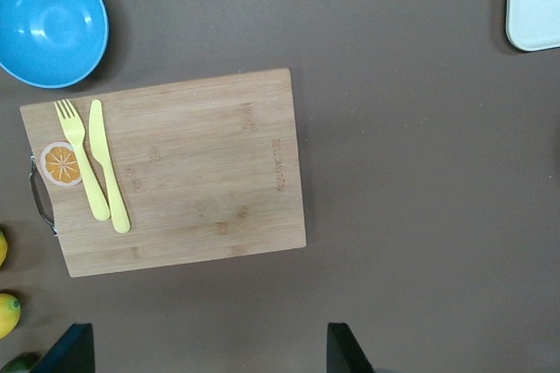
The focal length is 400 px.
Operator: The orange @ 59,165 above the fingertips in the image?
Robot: Yes.
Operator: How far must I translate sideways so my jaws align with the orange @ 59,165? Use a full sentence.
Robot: In the left-right direction, the orange @ 59,165 is displaced from the claw by 21.0 centimeters left.
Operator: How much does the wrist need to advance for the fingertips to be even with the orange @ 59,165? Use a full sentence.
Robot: Depth-wise, along the approach, the orange @ 59,165 lies in front of the fingers by 33.3 centimeters.
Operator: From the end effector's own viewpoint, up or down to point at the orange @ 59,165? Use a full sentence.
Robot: In my own camera frame, to point at the orange @ 59,165 I have to go up.
